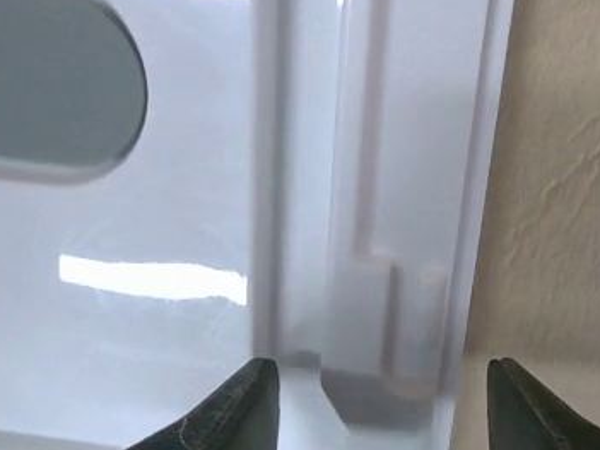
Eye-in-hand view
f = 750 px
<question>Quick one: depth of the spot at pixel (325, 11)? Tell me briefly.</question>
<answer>Looks like 140 mm.</answer>
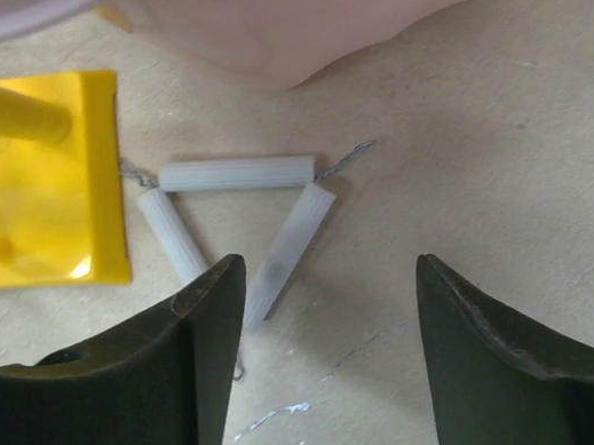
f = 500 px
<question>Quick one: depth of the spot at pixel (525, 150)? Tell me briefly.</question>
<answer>Looks like 165 mm.</answer>
